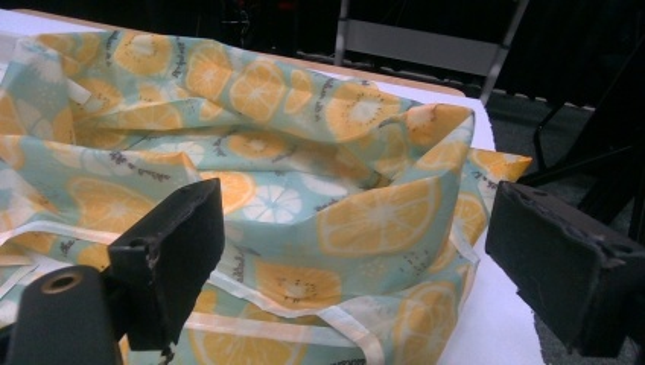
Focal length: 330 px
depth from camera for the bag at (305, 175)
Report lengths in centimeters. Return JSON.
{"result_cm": 26.2}
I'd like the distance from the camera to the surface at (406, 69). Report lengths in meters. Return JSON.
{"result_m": 2.086}
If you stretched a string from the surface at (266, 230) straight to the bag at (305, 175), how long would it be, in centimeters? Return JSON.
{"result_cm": 14.6}
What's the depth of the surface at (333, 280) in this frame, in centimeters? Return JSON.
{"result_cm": 14.4}
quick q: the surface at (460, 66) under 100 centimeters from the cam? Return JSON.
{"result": false}
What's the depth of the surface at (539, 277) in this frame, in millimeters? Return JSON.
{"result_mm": 75}
